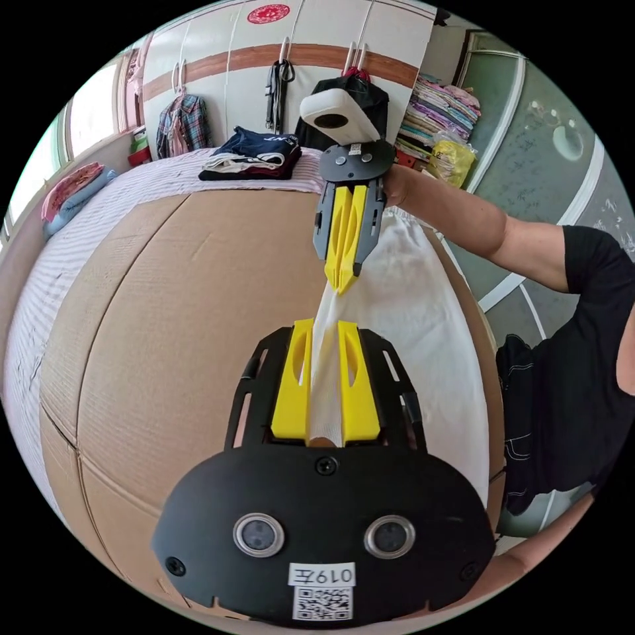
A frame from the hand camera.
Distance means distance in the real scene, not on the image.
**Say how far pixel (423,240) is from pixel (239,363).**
About 567 millimeters.

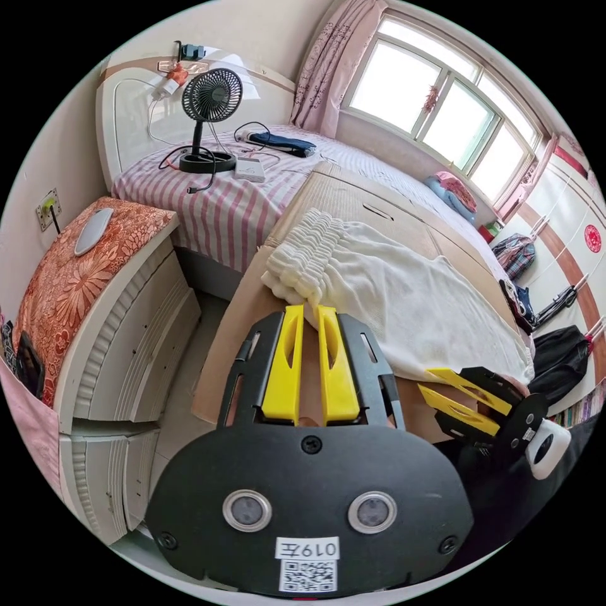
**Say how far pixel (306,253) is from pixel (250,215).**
About 320 millimeters.

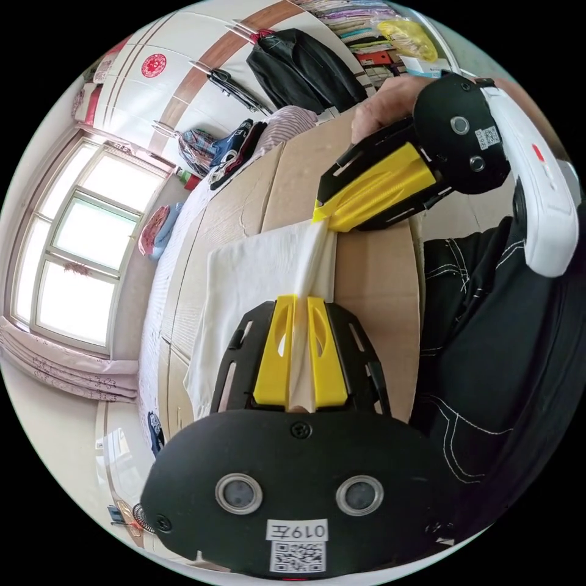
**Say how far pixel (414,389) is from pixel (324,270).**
About 198 millimeters.

